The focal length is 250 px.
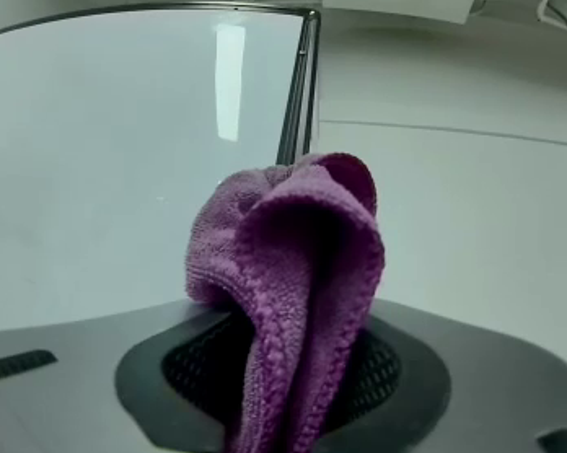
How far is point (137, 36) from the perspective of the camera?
20.0 centimetres

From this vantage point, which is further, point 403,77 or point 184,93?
point 403,77

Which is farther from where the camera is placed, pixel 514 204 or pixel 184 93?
pixel 514 204

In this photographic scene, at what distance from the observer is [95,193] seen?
147mm

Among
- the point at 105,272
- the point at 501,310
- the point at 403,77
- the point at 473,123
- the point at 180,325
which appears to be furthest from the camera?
the point at 403,77

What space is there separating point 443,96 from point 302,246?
4.340 feet

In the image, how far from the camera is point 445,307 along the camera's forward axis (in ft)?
2.380

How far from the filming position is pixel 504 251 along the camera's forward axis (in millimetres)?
731

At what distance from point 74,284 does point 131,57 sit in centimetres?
21.6

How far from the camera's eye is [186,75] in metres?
0.181

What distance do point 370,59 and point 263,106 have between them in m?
1.320

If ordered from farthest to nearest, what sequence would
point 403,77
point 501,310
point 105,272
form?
point 403,77 > point 501,310 > point 105,272

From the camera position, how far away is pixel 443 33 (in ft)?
3.636

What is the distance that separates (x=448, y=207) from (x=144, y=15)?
1.011 meters

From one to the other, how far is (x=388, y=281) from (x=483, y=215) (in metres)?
0.448

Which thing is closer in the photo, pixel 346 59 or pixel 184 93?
pixel 184 93

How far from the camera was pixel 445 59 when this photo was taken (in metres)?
1.030

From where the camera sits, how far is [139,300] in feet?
0.419

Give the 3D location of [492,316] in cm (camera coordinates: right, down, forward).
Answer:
(68.5, 33.7, 68.2)

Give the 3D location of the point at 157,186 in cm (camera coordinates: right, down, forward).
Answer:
(-8.2, -2.3, 14.9)

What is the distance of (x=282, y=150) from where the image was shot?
0.506 ft

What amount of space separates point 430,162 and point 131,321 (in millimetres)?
1053

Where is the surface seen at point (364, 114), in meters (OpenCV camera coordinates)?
(0.359, -0.480, 0.970)
